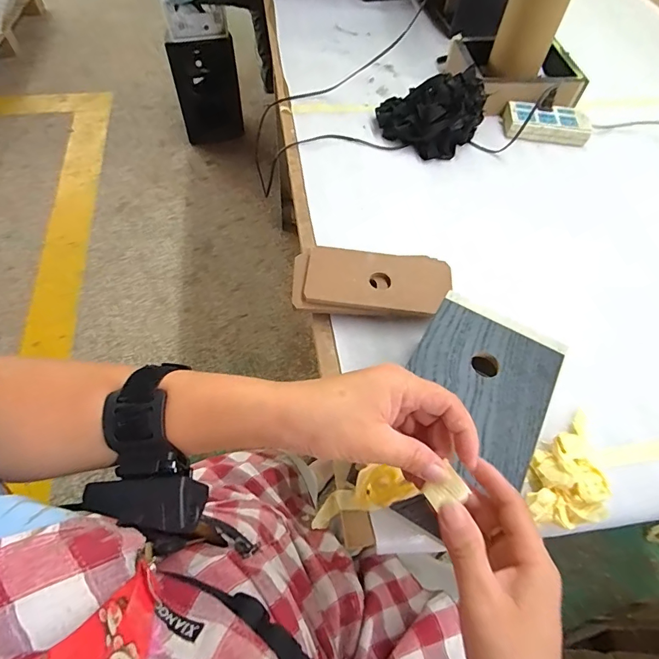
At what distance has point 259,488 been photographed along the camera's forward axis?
0.55m

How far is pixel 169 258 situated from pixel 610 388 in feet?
4.59

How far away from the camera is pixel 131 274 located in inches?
57.77

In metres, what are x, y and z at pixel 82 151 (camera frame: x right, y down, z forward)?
(-1.065, -0.766, 1.809)

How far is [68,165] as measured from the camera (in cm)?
176.4

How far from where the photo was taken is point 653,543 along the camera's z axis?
1079 millimetres

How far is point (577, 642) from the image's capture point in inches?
35.90

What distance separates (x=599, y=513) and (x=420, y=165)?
592 mm

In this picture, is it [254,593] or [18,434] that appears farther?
[254,593]

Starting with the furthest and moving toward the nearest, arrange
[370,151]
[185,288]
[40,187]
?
1. [40,187]
2. [185,288]
3. [370,151]

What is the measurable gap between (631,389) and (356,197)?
491 mm

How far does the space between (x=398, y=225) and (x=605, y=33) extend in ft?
2.52

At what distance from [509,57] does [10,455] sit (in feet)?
3.29

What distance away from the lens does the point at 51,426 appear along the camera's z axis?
240 millimetres

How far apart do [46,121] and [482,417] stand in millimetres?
2342

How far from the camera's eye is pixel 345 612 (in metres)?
0.42

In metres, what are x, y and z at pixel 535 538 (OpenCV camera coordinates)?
(0.122, 0.124, 0.248)

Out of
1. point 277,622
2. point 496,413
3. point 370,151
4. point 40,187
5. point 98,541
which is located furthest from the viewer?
point 40,187

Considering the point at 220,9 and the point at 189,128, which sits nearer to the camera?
the point at 220,9

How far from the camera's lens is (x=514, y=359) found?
1.372ft

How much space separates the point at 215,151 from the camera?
1.85 metres

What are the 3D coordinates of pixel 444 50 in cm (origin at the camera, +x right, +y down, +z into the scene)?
(25.8, -62.7, 94.3)
